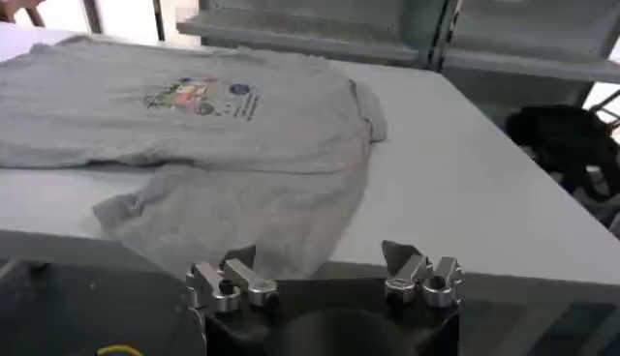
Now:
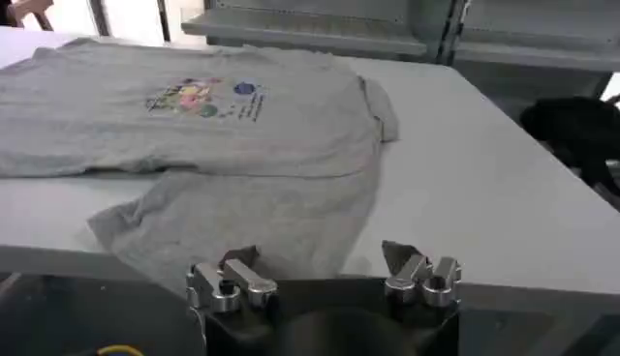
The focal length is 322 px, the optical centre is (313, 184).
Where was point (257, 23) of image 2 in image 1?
[252, 25]
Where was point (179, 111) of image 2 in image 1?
[177, 109]
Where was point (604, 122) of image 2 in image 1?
[586, 130]
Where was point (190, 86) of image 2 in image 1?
[187, 85]
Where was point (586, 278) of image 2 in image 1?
[552, 267]
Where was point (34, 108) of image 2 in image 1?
[34, 103]
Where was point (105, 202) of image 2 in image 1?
[106, 193]
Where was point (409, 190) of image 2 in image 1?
[395, 187]
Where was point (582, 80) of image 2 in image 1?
[565, 89]
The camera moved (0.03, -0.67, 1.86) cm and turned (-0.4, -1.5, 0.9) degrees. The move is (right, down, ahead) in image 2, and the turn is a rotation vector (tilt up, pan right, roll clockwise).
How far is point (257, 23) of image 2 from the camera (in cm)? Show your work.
Same point in image 1: (252, 25)
Lens distortion: small
Corrected for the turn = (252, 25) rotated by (0.4, 1.5, -0.9) degrees = (258, 24)
Disparity in x = 258 - 257 = 1 px, too small to triangulate
Depth by eye ≈ 123.0 cm
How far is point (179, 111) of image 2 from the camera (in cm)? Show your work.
Same point in image 1: (177, 109)
Lens distortion: small
Corrected for the turn = (177, 109) rotated by (0.4, 1.5, -0.9) degrees = (185, 110)
Disparity in x = 185 - 179 = 6 px, too small to triangulate
Depth by eye ≈ 41.1 cm
